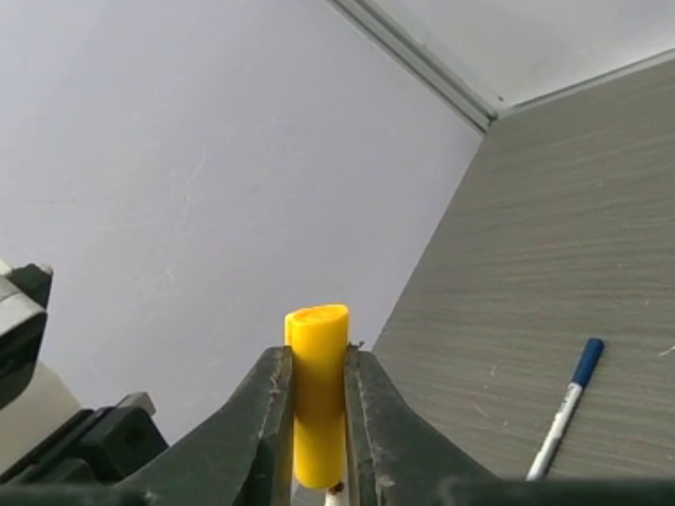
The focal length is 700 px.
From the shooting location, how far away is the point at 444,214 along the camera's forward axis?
0.999 meters

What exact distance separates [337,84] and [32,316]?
0.785 metres

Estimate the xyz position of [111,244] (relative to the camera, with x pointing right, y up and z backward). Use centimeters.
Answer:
(-26.0, 0.9, -80.0)

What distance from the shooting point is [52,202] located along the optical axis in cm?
77.5

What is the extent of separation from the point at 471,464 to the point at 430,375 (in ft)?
2.225

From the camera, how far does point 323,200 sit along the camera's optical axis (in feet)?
3.015

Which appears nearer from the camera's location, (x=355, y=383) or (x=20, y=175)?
(x=355, y=383)

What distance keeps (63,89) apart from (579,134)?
0.582 m

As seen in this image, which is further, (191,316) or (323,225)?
(323,225)

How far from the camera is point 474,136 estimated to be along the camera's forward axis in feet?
3.383

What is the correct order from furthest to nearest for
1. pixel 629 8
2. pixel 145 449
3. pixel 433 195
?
pixel 433 195 > pixel 629 8 > pixel 145 449

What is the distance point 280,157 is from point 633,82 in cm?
41.9

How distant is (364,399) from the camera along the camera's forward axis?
10.8 cm

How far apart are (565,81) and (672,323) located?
451mm

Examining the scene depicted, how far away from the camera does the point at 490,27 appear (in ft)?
2.875

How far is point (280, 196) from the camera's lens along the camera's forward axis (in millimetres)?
894

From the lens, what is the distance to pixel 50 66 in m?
0.781

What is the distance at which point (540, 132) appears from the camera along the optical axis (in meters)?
0.864

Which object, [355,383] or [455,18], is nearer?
[355,383]

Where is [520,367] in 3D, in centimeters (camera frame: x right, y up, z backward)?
(16.7, -10.5, -63.5)

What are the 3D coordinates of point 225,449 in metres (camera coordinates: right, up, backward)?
(-0.014, -0.025, -0.088)

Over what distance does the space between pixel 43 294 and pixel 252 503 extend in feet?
0.538

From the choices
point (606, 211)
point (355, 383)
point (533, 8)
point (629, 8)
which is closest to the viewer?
point (355, 383)
